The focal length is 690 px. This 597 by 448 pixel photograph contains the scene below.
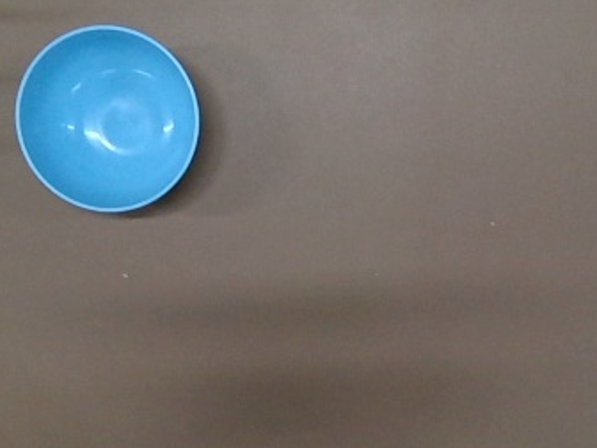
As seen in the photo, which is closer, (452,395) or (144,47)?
(144,47)

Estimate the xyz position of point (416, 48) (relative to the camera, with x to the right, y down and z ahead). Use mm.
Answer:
(93, -137, 535)

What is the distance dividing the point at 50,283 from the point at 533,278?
39.2 cm

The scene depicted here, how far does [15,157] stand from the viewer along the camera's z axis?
0.56 m

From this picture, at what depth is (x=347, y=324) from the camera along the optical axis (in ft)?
1.83

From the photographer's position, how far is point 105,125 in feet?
1.78

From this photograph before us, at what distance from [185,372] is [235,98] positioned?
0.740 ft

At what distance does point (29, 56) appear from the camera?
549mm

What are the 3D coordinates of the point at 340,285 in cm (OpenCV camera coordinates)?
(3.4, 4.9, 55.6)

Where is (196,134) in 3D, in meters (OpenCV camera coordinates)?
(-0.075, -0.066, 0.513)

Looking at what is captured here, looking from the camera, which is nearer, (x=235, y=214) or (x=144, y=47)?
(x=144, y=47)

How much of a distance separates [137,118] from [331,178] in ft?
0.52

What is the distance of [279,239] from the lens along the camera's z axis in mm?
554

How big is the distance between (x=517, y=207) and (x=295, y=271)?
0.607 ft

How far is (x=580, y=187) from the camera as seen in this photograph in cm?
54.0

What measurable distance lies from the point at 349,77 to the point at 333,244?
0.13m

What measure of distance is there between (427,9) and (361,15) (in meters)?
0.05

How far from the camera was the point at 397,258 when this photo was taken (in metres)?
0.55

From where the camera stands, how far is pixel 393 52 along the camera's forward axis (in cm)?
53.6

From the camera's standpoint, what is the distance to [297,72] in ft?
1.77
